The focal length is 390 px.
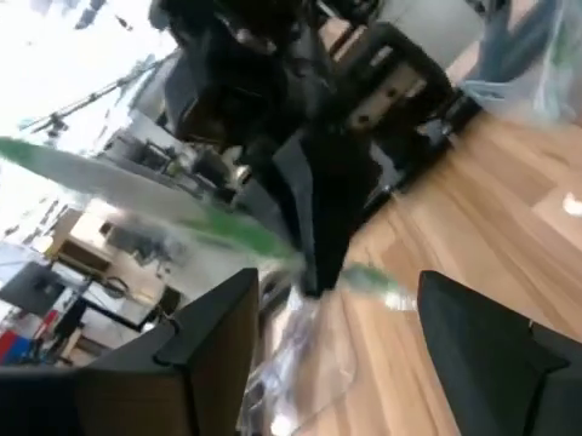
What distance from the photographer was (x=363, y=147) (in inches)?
8.26

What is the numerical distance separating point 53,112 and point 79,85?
0.40m

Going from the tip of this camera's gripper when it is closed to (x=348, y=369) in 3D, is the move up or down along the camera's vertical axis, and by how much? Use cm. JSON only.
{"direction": "down", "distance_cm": 15.2}

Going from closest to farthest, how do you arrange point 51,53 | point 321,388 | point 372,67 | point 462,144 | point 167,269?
point 372,67
point 321,388
point 462,144
point 51,53
point 167,269

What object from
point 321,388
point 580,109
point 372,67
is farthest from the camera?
point 321,388

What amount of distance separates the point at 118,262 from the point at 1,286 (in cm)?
122.3

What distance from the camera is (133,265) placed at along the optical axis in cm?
476.8

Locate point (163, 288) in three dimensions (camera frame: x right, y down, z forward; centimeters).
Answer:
(-151.1, 84.2, 473.8)

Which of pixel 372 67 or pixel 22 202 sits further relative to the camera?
pixel 22 202

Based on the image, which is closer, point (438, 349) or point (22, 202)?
point (438, 349)

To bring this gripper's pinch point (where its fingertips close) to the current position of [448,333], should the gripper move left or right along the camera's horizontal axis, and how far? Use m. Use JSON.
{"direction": "right", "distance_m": 0.019}

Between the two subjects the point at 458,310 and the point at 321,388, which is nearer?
the point at 458,310

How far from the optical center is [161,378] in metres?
0.05

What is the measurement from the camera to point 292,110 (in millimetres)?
221

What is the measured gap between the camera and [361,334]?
45.7cm

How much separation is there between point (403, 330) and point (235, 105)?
0.992 feet

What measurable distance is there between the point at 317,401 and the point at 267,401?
0.07 m

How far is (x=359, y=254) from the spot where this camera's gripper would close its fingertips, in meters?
0.46

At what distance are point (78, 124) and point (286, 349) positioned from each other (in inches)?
193.12

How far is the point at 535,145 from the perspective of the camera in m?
0.41

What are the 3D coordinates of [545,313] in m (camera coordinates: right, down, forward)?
(0.200, 0.075, 0.295)

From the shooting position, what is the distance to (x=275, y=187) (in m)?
0.22

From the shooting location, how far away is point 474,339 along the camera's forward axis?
0.248ft

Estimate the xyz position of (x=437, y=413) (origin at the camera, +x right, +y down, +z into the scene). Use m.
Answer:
(0.123, 0.165, 0.321)

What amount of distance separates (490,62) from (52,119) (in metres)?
4.95

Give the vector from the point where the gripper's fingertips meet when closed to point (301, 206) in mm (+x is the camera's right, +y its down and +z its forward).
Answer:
(-11, -26, 96)

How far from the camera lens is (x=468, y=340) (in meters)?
0.08
